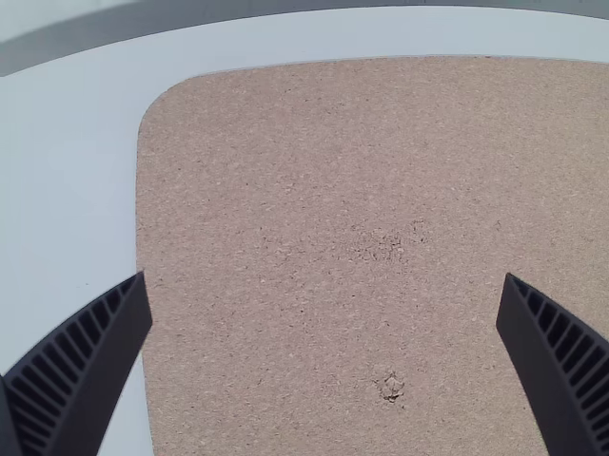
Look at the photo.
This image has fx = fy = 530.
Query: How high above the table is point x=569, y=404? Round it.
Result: about 0.16 m
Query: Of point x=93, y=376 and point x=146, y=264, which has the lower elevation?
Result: point x=146, y=264
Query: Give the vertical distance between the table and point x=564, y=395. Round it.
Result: about 0.16 m
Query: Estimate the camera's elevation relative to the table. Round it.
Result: about 0.25 m
